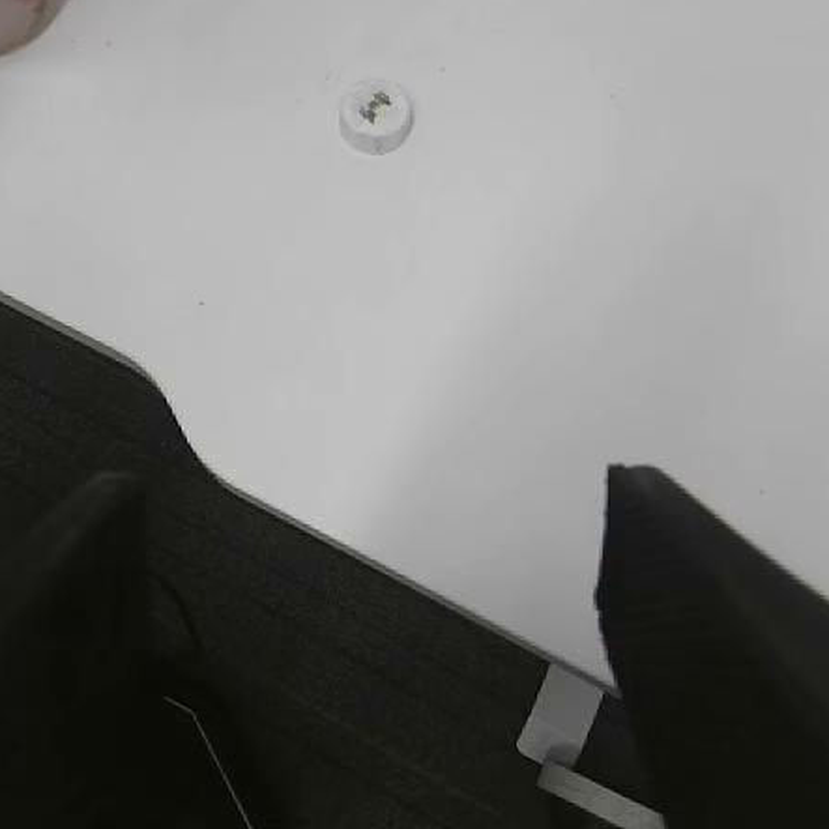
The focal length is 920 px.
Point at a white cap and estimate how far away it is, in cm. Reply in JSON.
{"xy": [375, 109], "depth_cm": 38.1}
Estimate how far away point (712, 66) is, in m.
0.405
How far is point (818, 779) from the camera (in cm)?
6.8
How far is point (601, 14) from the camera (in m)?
0.413
